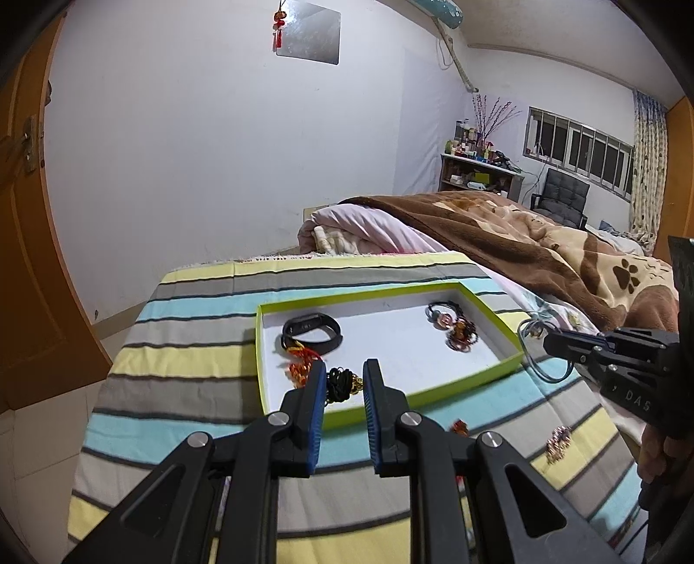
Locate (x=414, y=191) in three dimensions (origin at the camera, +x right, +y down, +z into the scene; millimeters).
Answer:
(591, -886, 2040)

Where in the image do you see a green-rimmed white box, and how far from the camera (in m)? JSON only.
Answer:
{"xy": [420, 368], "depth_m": 0.265}

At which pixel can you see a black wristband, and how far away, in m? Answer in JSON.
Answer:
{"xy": [312, 334], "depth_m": 0.302}

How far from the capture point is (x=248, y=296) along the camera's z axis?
36.0cm

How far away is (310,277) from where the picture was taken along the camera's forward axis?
40.8 centimetres

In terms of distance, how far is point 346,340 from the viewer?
0.295 metres

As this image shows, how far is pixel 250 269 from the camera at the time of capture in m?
0.421

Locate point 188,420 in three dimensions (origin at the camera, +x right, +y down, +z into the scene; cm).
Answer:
(-13.8, 11.0, 19.2)

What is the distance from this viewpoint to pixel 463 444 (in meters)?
0.067

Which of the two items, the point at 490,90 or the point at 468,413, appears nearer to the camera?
the point at 468,413

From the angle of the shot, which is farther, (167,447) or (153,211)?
(153,211)

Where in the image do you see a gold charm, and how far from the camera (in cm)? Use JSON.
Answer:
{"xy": [535, 332], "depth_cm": 16.7}

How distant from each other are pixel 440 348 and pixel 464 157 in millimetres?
2405

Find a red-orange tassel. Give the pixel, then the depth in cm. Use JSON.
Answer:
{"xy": [301, 366], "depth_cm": 24.9}

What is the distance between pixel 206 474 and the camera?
52 millimetres

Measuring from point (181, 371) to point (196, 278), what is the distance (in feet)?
0.656

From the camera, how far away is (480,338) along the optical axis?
0.307m

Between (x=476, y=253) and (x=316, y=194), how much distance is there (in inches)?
41.81

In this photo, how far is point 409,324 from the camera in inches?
12.85

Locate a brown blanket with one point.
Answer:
[542, 243]

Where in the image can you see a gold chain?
(356, 384)

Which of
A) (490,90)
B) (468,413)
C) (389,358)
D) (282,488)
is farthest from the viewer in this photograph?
(490,90)

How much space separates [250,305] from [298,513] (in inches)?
10.38
